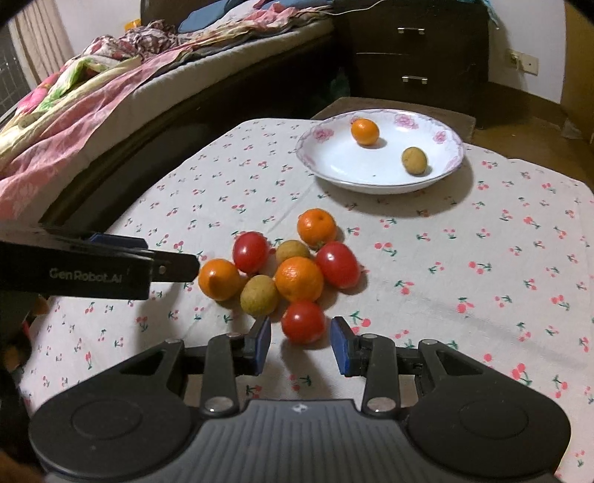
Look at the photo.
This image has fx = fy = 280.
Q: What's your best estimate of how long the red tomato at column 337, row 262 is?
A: 3.6 cm.
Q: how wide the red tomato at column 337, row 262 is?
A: 2.6 cm.
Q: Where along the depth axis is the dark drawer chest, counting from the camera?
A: 72.1 cm.
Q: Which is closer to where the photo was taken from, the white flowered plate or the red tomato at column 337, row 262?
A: The red tomato.
